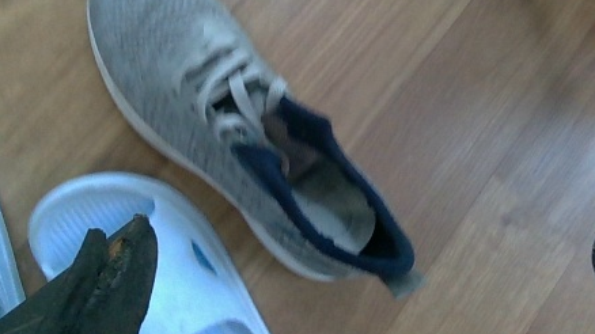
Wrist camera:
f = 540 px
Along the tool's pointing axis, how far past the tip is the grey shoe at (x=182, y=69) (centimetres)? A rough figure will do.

approximately 23 cm

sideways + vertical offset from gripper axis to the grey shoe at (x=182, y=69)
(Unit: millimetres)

95 mm left, then 70 mm down

